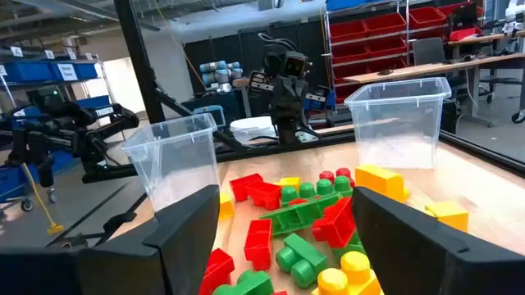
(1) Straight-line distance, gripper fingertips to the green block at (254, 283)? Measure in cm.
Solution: 21.0 centimeters
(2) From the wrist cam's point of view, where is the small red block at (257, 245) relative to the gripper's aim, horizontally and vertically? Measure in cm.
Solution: left by 1.8 centimeters, down by 17.7 centimeters
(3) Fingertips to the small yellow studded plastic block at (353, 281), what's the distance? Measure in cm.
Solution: 18.8 centimeters
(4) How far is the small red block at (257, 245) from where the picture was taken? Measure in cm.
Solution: 33.6 centimeters
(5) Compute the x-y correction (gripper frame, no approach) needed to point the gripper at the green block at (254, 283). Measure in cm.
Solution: left by 2.0 centimeters, down by 17.5 centimeters
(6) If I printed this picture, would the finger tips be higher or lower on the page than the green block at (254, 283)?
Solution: higher
